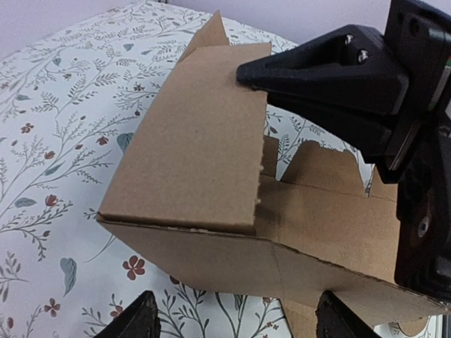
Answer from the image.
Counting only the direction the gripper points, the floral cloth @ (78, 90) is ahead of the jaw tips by 22 cm.
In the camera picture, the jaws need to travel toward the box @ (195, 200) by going up.
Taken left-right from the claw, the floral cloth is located 20 cm left.
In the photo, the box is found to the left of the gripper.
